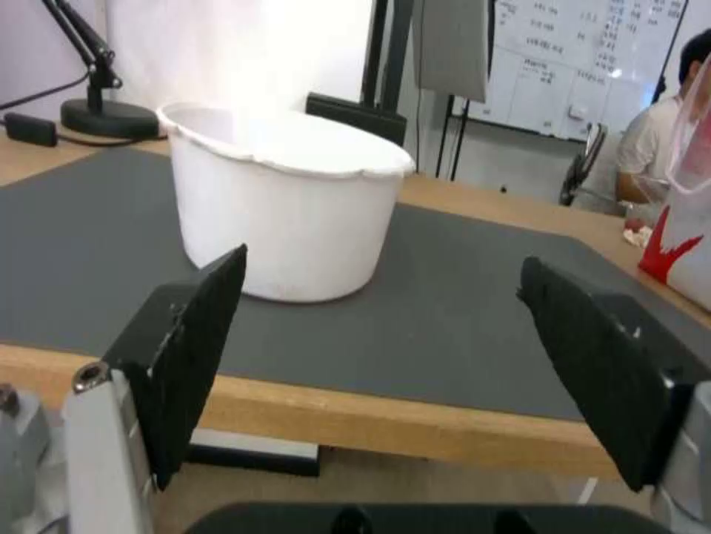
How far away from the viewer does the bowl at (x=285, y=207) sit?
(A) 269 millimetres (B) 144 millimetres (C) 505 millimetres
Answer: (A)
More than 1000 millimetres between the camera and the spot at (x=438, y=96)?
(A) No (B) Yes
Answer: (B)
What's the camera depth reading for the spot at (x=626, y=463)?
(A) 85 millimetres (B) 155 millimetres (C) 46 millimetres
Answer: (A)
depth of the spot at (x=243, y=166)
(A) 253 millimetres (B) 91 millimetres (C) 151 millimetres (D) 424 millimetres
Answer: (A)
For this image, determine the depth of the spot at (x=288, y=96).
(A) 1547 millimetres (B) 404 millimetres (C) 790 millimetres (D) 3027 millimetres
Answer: (C)
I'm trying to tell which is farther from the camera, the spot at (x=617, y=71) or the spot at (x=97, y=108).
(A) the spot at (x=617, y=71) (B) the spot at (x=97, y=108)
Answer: (A)
